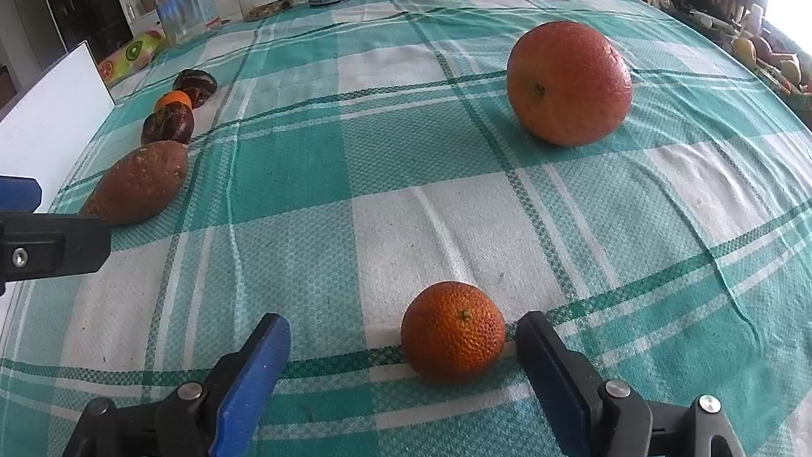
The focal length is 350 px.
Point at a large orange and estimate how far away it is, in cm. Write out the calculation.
Location: (451, 325)
Edges: (413, 368), (488, 298)
Apparent size = √((488 - 413)² + (368 - 298)²) = 103 px
True size ≈ 3.1 cm
Depth = focal length × true size / apparent size = 350 × 3.1 / 103 = 10.5 cm
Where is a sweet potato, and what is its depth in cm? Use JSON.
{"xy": [138, 188], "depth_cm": 15.5}
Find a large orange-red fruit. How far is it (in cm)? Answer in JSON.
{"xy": [569, 81], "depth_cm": 14.5}
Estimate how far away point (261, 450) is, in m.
0.095
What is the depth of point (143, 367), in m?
0.115
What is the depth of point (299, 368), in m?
0.115
